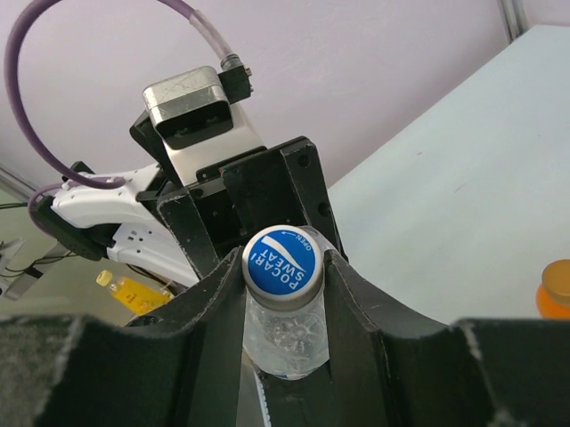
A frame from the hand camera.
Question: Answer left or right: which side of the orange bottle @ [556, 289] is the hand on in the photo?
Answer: left

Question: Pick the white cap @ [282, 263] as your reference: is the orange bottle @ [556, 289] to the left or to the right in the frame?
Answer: right

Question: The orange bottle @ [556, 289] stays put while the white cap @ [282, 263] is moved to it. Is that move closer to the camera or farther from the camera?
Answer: farther

